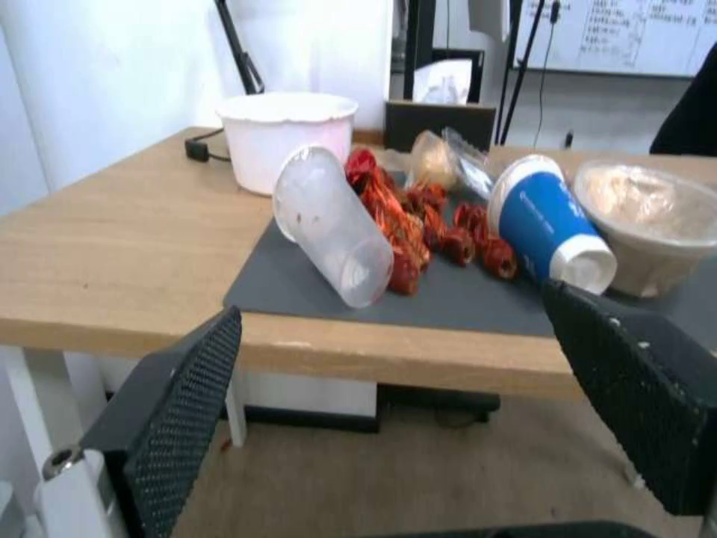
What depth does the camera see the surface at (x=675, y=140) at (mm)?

1681 mm

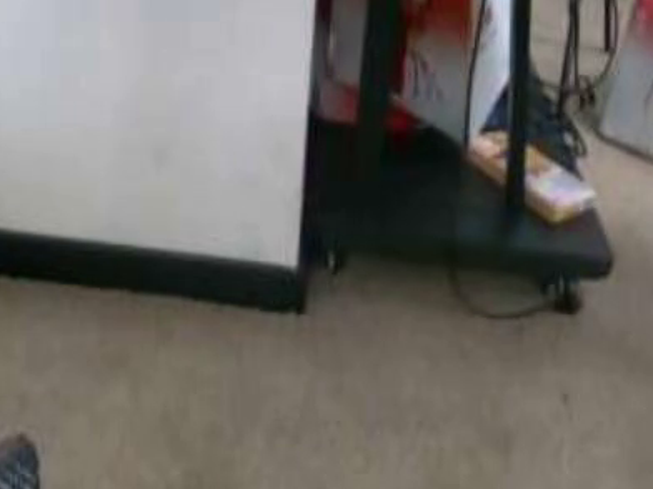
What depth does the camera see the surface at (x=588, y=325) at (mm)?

1100 mm

